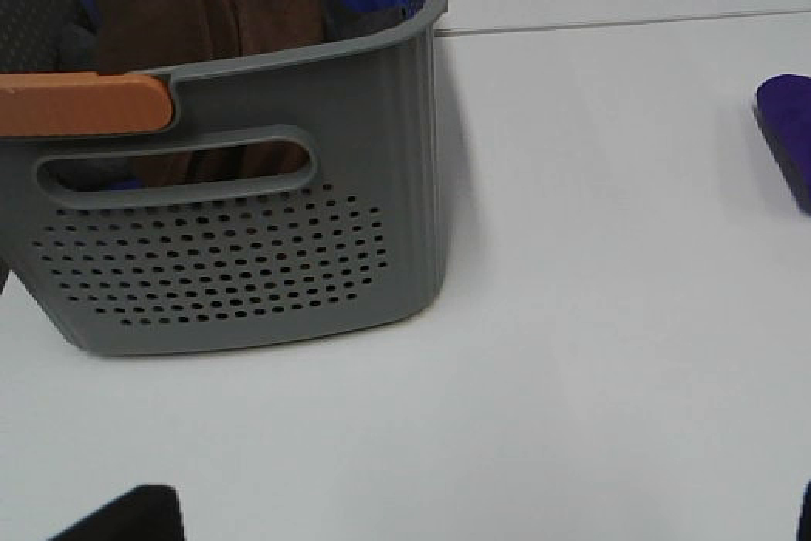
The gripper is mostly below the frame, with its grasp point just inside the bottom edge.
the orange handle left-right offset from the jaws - left by 16.7 centimeters
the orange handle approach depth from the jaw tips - 21.5 centimeters
